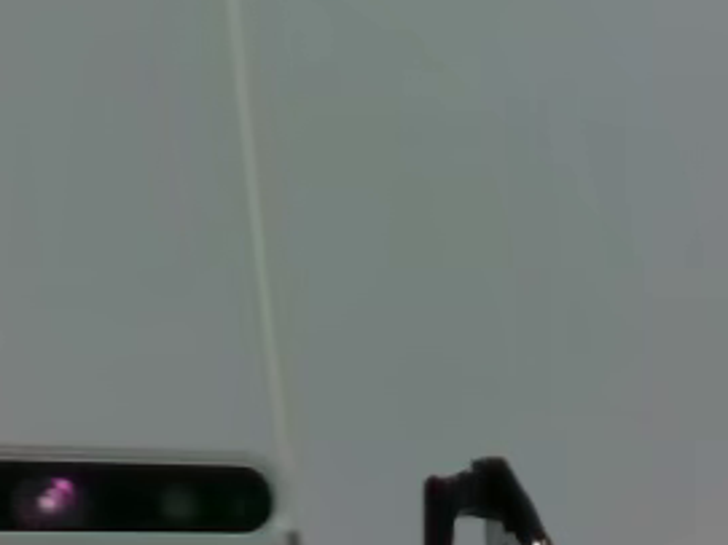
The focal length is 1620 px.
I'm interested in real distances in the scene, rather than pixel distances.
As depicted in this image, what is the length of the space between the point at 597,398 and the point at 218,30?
0.269m

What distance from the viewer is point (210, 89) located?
2.617ft

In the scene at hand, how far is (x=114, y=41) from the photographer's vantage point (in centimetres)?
78.7

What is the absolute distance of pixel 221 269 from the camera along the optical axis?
80.1 cm

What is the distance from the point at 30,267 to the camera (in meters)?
0.783

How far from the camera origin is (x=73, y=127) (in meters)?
0.785

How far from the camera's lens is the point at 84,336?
789mm

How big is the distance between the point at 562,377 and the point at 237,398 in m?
0.167

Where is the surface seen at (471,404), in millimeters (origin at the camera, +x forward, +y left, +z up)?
(828, -54, -67)

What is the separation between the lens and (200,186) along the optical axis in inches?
31.42

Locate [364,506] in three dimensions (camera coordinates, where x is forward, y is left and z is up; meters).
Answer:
(0.818, 0.000, -0.117)

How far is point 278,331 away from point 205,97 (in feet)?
0.398

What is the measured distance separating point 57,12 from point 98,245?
11.5 cm

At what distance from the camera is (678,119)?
0.843m

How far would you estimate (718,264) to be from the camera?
2.786 ft

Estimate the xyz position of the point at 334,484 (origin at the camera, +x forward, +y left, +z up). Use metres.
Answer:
(0.815, 0.015, -0.106)

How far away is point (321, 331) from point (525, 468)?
0.127 meters

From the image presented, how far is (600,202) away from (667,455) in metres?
0.135
